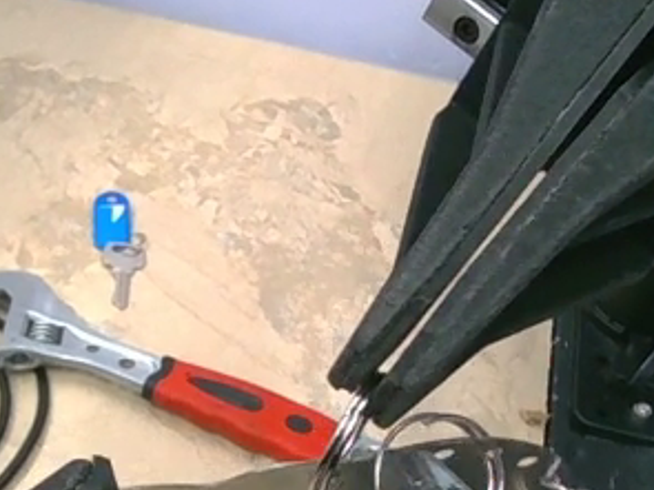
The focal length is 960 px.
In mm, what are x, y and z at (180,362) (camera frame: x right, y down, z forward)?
(-77, 62, 495)

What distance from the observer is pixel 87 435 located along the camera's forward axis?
470 millimetres

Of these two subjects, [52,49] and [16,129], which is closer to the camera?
[16,129]

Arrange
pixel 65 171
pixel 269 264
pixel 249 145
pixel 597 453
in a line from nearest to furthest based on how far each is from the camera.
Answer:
1. pixel 597 453
2. pixel 269 264
3. pixel 65 171
4. pixel 249 145

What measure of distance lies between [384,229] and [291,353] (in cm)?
13.0

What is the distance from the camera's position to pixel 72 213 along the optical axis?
23.53 inches

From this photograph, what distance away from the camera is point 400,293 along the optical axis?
0.463 ft

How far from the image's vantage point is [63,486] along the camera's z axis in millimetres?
122

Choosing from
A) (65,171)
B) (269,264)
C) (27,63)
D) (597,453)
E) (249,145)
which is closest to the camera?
(597,453)

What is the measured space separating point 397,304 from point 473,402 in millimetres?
396

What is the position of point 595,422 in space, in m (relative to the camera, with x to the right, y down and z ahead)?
(0.143, 0.095, 0.508)

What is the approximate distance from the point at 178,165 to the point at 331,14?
0.25 m

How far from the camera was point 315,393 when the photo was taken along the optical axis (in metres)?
0.51

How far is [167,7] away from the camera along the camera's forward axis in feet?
2.80

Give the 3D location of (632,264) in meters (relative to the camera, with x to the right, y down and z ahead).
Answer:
(0.058, 0.004, 0.185)

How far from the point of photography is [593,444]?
506 millimetres

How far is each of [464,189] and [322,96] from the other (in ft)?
1.99

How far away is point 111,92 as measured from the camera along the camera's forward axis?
0.71 m

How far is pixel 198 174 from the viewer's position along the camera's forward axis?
2.121 ft

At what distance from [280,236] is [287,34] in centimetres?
29.6

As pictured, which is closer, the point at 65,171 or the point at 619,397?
the point at 619,397

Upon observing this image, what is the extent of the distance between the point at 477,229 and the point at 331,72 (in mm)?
640

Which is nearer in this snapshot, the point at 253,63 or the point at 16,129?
the point at 16,129
